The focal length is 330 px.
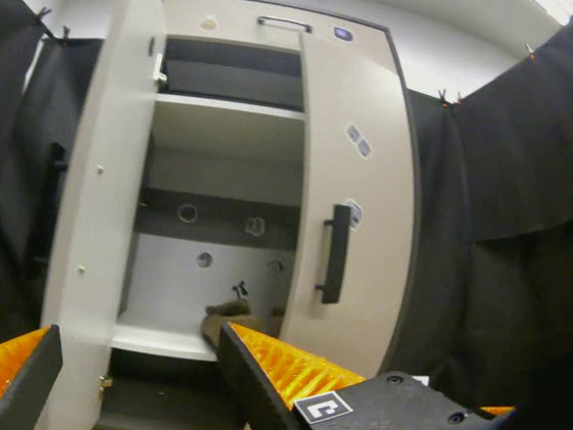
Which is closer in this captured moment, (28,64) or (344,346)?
(344,346)

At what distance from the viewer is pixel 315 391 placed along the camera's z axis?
0.324ft

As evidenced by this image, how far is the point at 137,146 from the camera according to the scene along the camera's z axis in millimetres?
371

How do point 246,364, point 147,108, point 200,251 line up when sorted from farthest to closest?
point 200,251, point 147,108, point 246,364

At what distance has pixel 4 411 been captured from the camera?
0.052 meters

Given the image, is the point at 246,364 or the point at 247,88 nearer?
the point at 246,364

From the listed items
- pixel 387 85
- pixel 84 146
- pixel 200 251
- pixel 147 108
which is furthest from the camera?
pixel 200 251

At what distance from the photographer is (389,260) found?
513mm

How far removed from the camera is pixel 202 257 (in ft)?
2.390

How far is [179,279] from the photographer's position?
2.324ft

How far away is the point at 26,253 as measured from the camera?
72.8 cm

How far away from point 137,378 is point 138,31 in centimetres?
76.9

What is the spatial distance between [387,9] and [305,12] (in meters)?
2.013

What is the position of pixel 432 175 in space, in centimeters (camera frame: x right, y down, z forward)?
(63.1, -16.1, 127.0)

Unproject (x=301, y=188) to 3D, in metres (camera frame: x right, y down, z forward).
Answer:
(0.040, -0.073, 0.815)

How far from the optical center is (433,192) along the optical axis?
126.0 centimetres

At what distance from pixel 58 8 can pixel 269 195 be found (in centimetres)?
198.9

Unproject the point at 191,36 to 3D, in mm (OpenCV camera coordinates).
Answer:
(-145, -370, 497)

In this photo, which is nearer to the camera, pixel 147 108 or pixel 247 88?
pixel 147 108

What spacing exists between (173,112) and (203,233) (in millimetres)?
333

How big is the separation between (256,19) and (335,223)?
17.85 inches

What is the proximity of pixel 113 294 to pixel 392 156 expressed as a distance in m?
0.489

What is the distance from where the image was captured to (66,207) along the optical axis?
6.99 inches
